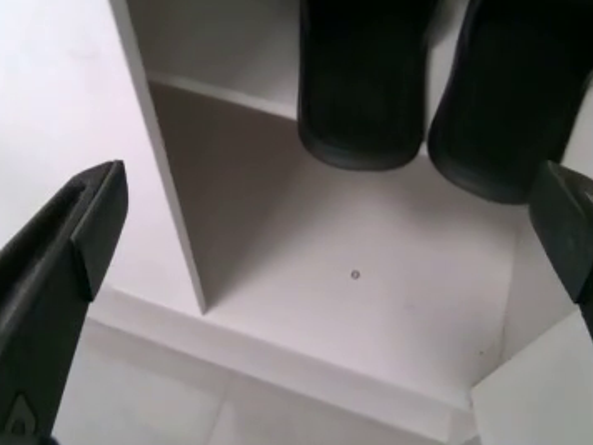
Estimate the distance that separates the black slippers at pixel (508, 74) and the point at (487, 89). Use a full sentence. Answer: Between the black slippers at pixel (508, 74) and the point at (487, 89), the distance is 1.7 cm.
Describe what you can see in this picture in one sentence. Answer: Two black, rounded objects that look like slippers sit towards the back of a white cabinet or shelf compartment above a pale tiled floor, with dark gripper fingers at the left and right edges.
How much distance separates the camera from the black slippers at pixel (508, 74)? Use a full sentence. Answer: The camera's distance to the black slippers at pixel (508, 74) comes out to 30.3 cm.
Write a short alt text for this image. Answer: A gripper's view into a white compartment holding what looks like a pair of black slippers.
